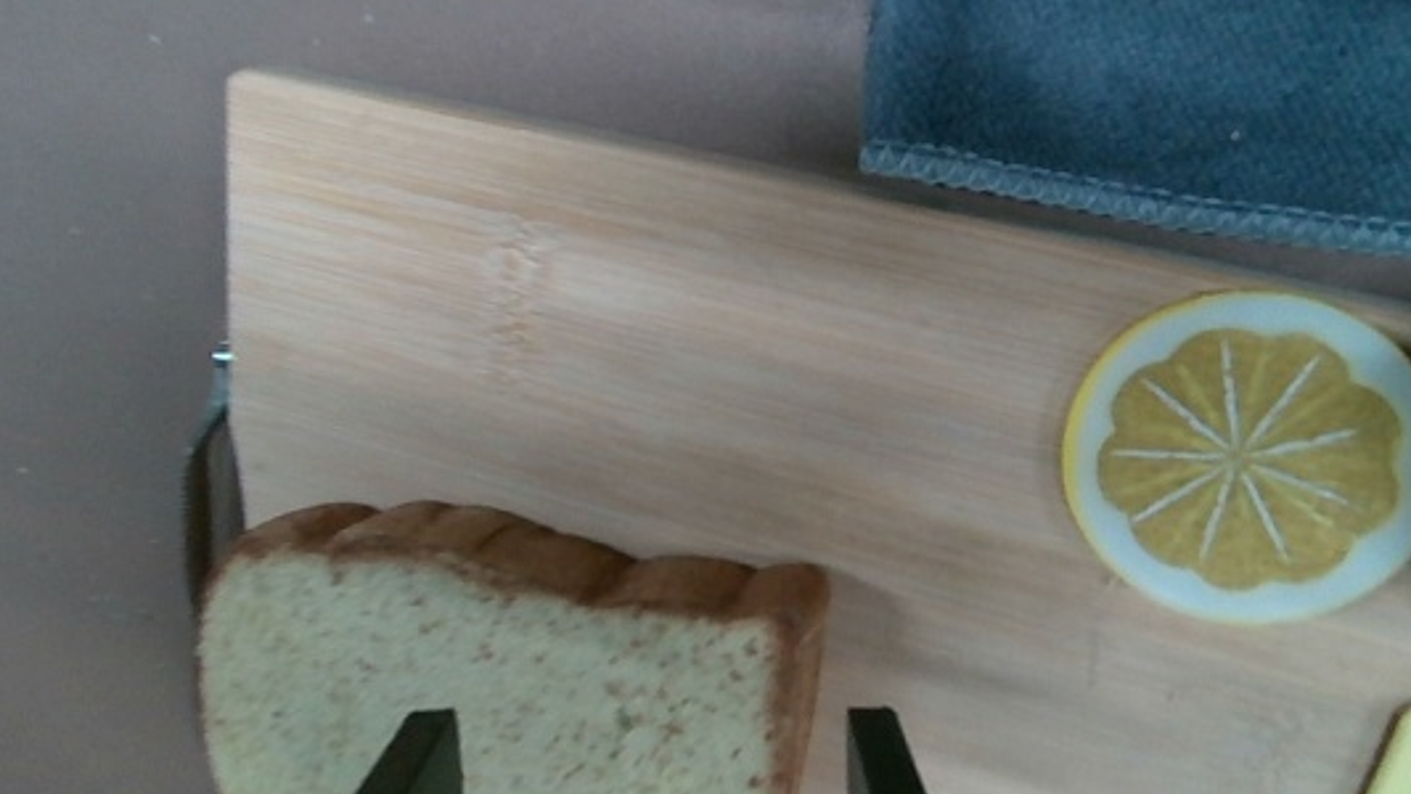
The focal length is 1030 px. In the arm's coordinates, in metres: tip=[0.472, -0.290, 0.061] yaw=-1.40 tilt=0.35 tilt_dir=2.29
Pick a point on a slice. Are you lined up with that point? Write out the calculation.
Slice: pixel (628, 697)
Spot straight below the gripper: (713, 643)
Offset right in the picture: about -0.019 m
Offset up in the picture: about -0.015 m
Picture right, in the arm's axes = (cos(yaw), sin(yaw)) = (cos(-1.40), sin(-1.40)) = (0.170, -0.985)
Picture up, in the arm's axes = (-sin(yaw), cos(yaw)) = (0.985, 0.170)
Move = offset right * picture right + offset up * picture up = -0.019 * (0.170, -0.985) + (-0.015) * (0.985, 0.170) = (-0.018, 0.016) m
Goal = tip + move = (0.472, -0.290) + (-0.018, 0.016) = (0.454, -0.274) m
Length of the move = sqrt((-0.018)^2 + 0.016^2) = 0.024 m
Lined up (within 0.02 m)? 0.024 >= 0.02, so no
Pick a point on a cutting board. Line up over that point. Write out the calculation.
Cutting board: pixel (652, 348)
Spot straight below the gripper: (713, 643)
Offset right in the picture: about -0.017 m
Offset up in the picture: about 0.053 m
Picture right, in the arm's axes = (cos(yaw), sin(yaw)) = (cos(-1.40), sin(-1.40)) = (0.170, -0.985)
Picture up, in the arm's axes = (-sin(yaw), cos(yaw)) = (0.985, 0.170)
Move = offset right * picture right + offset up * picture up = -0.017 * (0.170, -0.985) + 0.053 * (0.985, 0.170) = (0.049, 0.026) m
Goal = tip + move = (0.472, -0.290) + (0.049, 0.026) = (0.521, -0.264) m
Length of the move = sqrt(0.049^2 + 0.026^2) = 0.055 m
Lined up before the move (within 0.02 m)? 0.055 >= 0.02, so no
